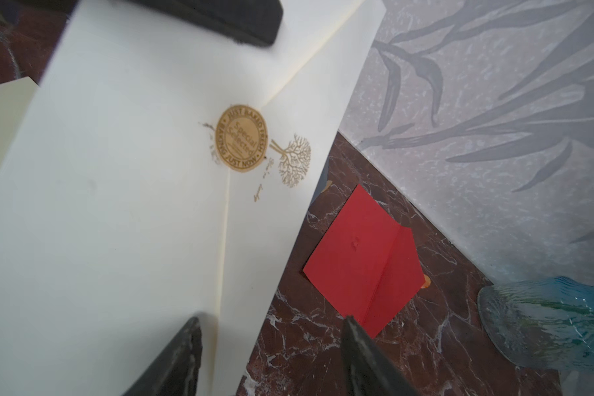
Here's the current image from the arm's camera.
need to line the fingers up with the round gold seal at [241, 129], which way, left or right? My answer: left.
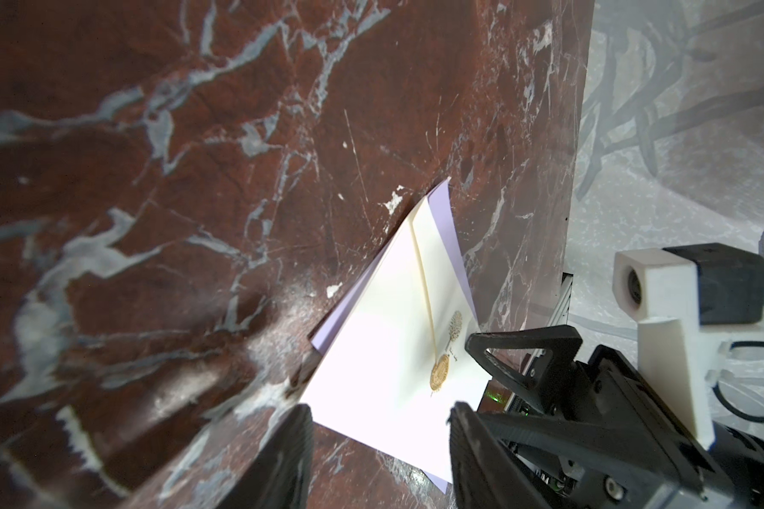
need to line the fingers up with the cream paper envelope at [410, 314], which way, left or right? My answer: right.
